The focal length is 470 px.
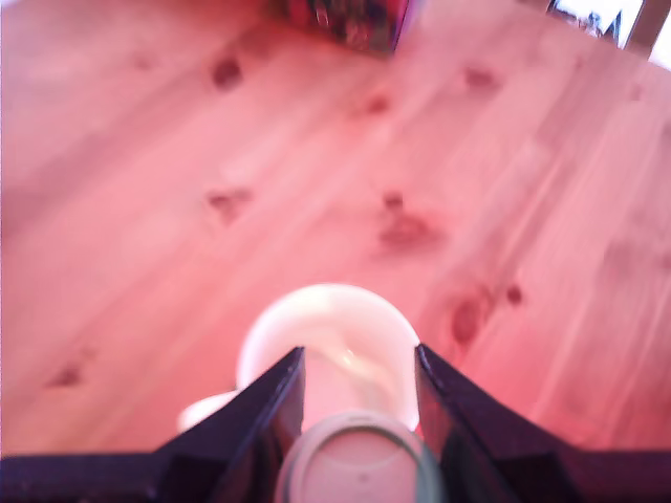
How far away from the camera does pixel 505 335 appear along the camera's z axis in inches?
12.05

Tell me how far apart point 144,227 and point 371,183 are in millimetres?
168

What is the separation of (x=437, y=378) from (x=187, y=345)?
21.4cm

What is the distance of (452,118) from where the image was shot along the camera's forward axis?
16.22 inches

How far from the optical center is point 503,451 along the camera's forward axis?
75mm

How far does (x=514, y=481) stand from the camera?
0.214 feet

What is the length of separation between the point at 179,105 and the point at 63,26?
152 mm

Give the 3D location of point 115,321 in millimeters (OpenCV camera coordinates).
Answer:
(-135, 40, 289)

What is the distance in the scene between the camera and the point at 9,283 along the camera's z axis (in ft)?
0.969

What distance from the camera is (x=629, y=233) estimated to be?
36.1cm

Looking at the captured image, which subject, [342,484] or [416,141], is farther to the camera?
[416,141]

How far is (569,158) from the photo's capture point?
1.307 feet

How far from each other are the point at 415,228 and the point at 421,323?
0.246 ft

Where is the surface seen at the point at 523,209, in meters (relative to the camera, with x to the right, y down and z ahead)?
(0.142, -0.036, 0.364)

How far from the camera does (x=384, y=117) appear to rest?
1.330ft

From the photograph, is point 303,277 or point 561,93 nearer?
point 303,277

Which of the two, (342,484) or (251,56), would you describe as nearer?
(342,484)
